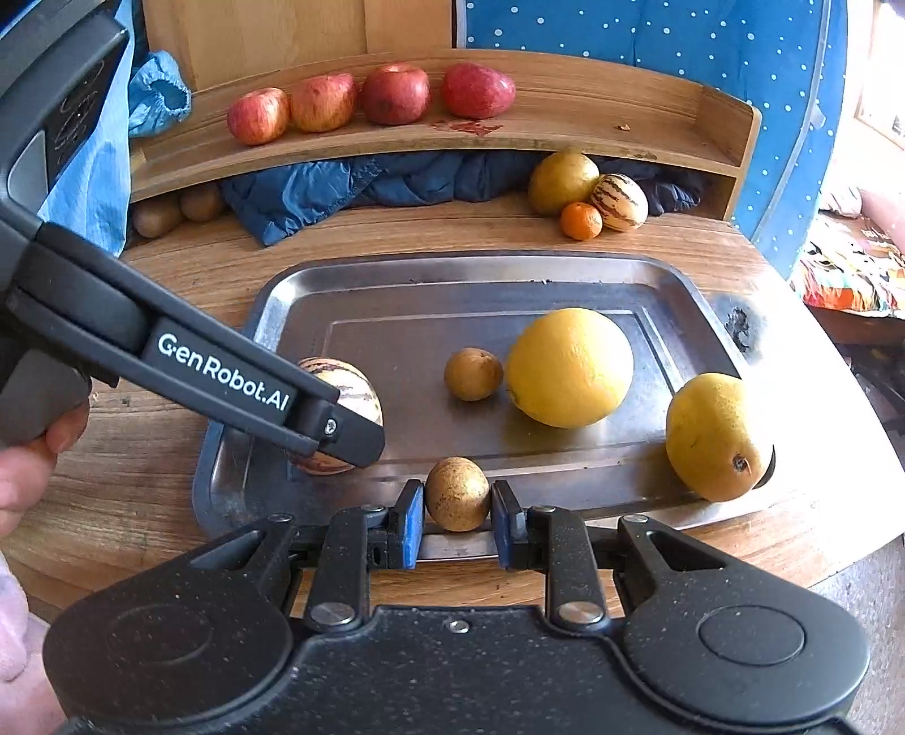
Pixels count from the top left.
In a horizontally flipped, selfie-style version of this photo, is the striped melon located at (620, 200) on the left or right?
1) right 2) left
2) left
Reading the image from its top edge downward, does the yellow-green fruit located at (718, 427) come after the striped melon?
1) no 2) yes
2) yes
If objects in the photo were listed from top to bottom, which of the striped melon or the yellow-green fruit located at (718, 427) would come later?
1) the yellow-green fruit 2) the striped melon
1) the yellow-green fruit
